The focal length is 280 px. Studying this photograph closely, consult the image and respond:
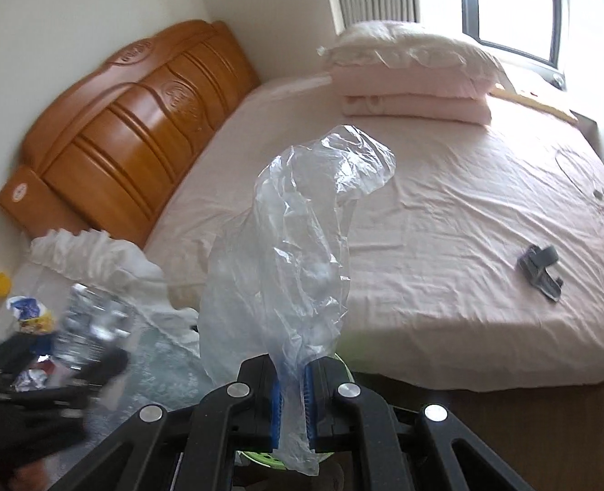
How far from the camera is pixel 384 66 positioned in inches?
32.11

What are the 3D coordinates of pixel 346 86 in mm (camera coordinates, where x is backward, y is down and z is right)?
(-941, -611, 175)

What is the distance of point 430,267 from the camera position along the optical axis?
0.594 m

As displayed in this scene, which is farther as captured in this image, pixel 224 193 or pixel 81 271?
pixel 224 193

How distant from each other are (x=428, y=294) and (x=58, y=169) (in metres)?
1.022

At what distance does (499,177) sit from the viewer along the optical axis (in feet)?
2.384

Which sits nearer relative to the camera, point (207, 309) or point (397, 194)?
point (207, 309)

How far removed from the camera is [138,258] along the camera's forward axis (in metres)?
0.371

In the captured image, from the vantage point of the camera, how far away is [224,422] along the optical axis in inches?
2.38

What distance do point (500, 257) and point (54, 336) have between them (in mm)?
822

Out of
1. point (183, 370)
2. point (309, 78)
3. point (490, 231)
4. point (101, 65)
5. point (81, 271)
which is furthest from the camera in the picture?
point (309, 78)

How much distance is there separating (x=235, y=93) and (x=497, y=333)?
150.4 cm

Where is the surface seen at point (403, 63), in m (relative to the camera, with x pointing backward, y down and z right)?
(-0.787, -0.647, 0.362)

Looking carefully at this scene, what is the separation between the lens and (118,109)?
727 mm

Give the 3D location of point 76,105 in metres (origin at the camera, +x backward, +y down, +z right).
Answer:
(-0.587, -0.468, -0.702)

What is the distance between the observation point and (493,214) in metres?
0.647

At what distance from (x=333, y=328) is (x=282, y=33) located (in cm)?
172.9

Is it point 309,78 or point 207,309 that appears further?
point 309,78

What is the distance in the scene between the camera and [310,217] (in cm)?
10.0

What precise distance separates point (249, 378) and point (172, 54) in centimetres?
133.8

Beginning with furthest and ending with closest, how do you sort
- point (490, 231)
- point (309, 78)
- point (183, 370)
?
point (309, 78), point (490, 231), point (183, 370)

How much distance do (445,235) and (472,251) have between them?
82 mm

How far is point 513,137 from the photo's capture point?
0.843 metres
